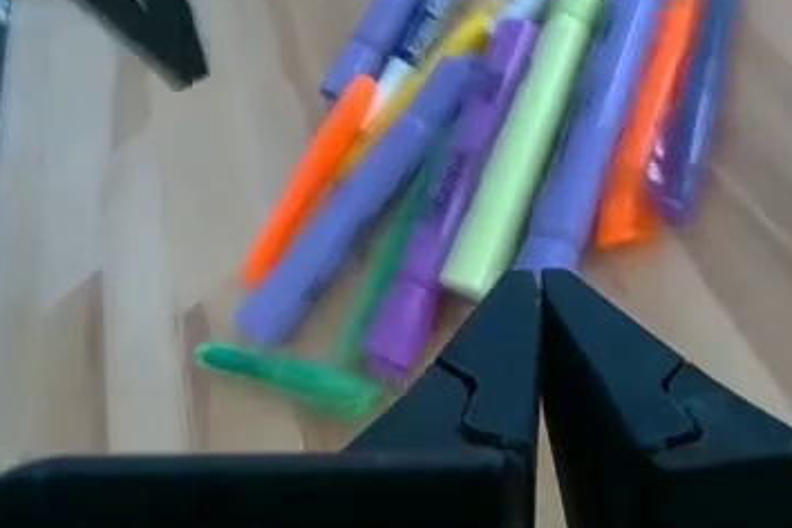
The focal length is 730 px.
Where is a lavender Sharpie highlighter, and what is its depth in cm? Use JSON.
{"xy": [274, 309], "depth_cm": 24.2}
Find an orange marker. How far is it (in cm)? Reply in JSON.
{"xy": [338, 130], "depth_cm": 26.3}
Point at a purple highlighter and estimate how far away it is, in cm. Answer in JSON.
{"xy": [403, 325], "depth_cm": 21.1}
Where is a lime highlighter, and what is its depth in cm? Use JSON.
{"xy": [484, 249], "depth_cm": 20.7}
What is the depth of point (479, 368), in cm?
7.3
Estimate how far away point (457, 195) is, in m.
0.222
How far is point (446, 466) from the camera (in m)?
0.035
